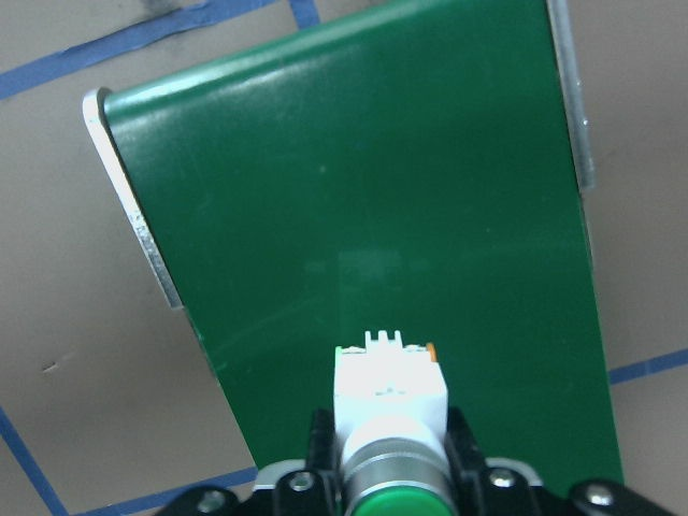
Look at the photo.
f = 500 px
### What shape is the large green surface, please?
It is roughly rectangular, with a rounded edge at its far end.

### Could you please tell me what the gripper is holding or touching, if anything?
A white plastic piece with prongs

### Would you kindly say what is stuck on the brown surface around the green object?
Strips of blue tape

### What's the depth of the spot at <389, 431> in this frame in mm?
133

